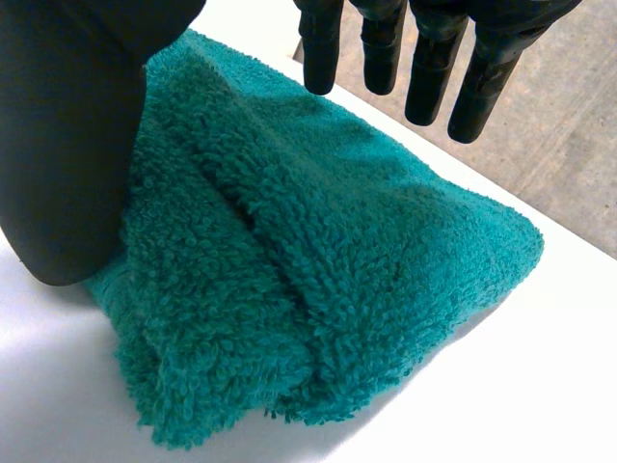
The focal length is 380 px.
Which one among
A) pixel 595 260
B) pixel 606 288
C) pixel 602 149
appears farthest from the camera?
pixel 602 149

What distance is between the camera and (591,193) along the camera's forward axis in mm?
553

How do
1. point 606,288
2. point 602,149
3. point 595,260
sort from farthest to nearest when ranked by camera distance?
point 602,149, point 595,260, point 606,288

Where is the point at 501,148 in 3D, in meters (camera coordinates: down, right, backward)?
(-0.133, 0.326, -0.625)

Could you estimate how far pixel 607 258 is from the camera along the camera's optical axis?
1.639ft

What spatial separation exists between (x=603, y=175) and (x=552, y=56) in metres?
0.19

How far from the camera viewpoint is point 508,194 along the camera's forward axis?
60.6 cm

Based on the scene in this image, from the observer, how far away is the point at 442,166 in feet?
1.76

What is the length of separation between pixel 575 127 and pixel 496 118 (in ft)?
0.37

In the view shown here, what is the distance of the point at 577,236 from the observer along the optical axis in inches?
22.35

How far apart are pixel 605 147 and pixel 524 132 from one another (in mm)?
108

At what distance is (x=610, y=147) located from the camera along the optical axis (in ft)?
1.75

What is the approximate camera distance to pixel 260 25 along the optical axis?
2.523 ft

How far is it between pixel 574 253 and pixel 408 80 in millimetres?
439

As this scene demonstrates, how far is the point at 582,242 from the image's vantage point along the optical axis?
526 millimetres

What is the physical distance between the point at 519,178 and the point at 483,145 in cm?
8.1

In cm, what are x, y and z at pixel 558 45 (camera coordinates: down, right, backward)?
(-27.4, 38.0, -56.3)

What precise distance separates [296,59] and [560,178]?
57.3cm

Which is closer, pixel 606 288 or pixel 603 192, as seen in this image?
pixel 606 288

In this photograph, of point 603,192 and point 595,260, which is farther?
point 603,192

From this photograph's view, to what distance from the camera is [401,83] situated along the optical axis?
0.73 m

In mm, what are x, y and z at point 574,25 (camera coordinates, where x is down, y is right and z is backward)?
(-297, 393, -550)

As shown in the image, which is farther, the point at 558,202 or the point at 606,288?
the point at 558,202
